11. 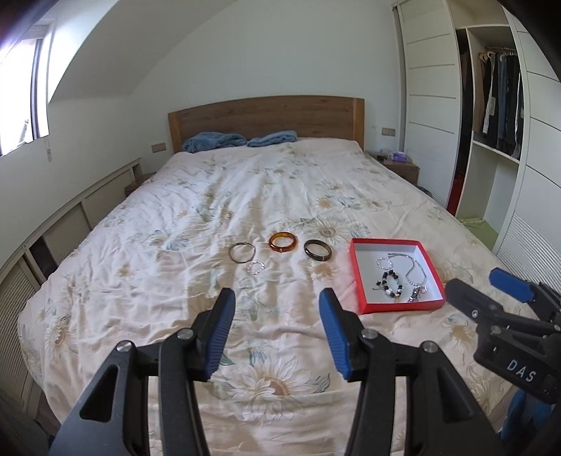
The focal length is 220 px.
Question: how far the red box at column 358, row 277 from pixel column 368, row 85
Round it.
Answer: Somewhere around 81 in.

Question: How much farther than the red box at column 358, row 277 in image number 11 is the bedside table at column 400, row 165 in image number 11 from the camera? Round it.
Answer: 49 in farther.

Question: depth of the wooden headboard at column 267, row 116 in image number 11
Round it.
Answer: Its depth is about 67 in.

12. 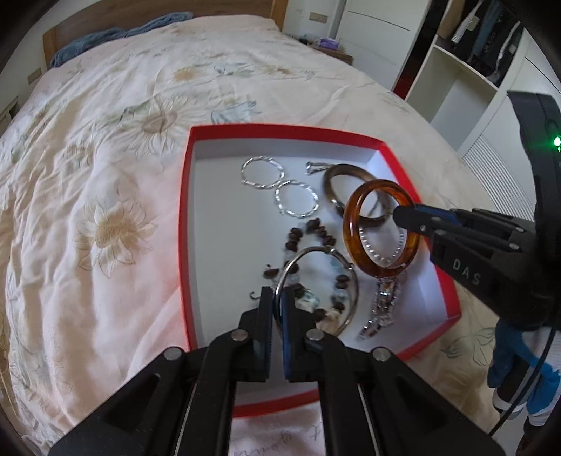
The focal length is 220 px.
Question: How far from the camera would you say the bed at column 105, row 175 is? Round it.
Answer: 6 in.

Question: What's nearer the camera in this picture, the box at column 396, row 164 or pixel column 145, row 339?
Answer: Looks like pixel column 145, row 339.

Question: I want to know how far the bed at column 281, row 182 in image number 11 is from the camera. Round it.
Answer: Roughly 39 in from the viewpoint.

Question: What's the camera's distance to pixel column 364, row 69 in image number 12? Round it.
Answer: Roughly 45 in.

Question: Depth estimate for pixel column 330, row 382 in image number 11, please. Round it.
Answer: Estimated at 10 in.

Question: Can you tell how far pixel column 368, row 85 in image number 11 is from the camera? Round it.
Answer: I'd say 62 in.

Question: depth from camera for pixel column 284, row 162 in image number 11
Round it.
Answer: Roughly 50 in from the viewpoint.

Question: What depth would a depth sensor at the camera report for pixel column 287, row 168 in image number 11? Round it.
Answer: 46 in, roughly.

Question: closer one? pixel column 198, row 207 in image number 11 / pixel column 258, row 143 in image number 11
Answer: pixel column 198, row 207 in image number 11

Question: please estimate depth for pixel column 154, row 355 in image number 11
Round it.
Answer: The depth is 3 in.

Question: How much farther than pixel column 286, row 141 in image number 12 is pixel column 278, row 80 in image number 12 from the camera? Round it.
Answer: Pixel column 278, row 80 in image number 12 is farther by 5 in.

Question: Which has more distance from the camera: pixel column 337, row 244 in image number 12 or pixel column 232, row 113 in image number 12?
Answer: I think pixel column 232, row 113 in image number 12.

